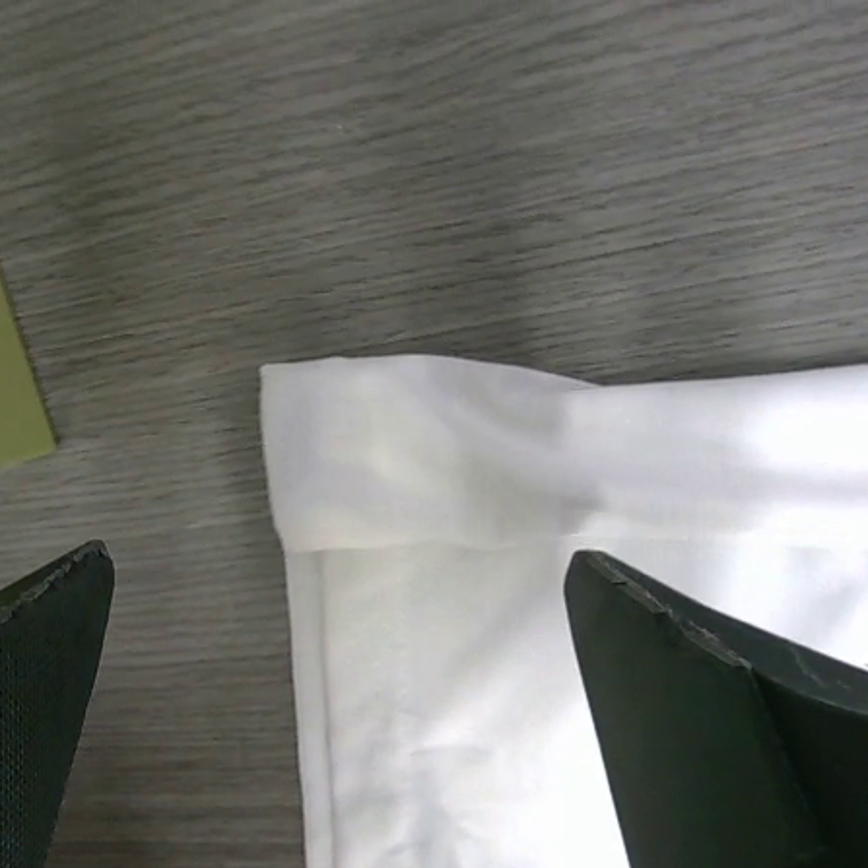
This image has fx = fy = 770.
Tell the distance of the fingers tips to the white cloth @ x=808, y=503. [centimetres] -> about 9.4 centimeters
